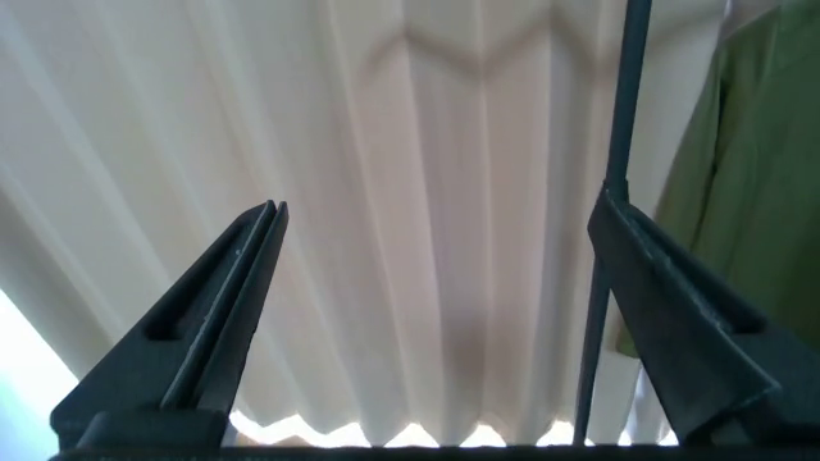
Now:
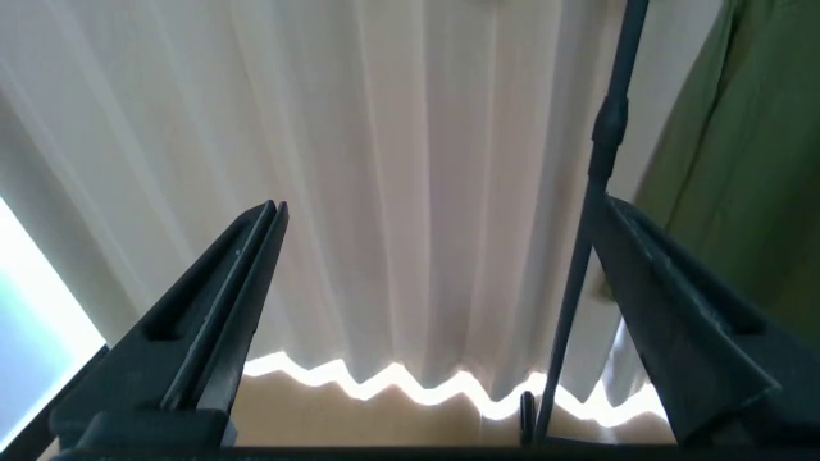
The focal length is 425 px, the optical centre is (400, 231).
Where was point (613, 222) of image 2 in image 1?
on the gripper
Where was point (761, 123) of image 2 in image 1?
[764, 178]
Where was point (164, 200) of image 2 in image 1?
[167, 280]
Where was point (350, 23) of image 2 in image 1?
[341, 105]
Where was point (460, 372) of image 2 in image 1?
[480, 426]
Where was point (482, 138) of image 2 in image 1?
[482, 203]
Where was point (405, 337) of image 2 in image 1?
[420, 396]
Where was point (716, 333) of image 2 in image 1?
on the gripper
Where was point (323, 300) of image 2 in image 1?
[333, 366]
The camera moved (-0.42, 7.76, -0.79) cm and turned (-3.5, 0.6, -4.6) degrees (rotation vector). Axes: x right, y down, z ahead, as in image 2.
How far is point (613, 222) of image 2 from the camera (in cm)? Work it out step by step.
Match in image 1: it moves with the camera, so can't triangulate
Estimated depth ≈ 13.5 cm
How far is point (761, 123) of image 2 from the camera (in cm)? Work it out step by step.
Match in image 1: (764, 178)
Lens distortion: too large to triangulate
Estimated depth ≈ 54.0 cm
